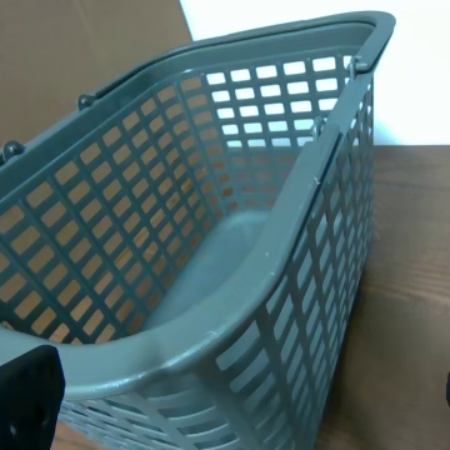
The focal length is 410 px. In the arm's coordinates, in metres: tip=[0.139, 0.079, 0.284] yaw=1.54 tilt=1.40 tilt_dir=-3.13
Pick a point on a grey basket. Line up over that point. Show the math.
Grey basket: pixel (151, 236)
Spot straight below the gripper: below the picture
Gap right in the picture ≈ -0.169 m
Gap up in the picture ≈ 0.323 m
Picture right, in the arm's axes = (cos(yaw), sin(yaw)) = (cos(1.54), sin(1.54)) = (0.031, 1.000)
Picture up, in the arm's axes = (-sin(yaw), cos(yaw)) = (-1.000, 0.031)
Move = gap right * picture right + gap up * picture up = -0.169 * (0.031, 1.000) + 0.323 * (-1.000, 0.031) = (-0.328, -0.159) m
Target = tip + move = (0.139, 0.079) + (-0.328, -0.159) = (-0.189, -0.080) m
Length of the move = sqrt((-0.328)^2 + (-0.159)^2) = 0.365 m
Lined up before moving (within 0.02 m)? 0.365 >= 0.02, so no
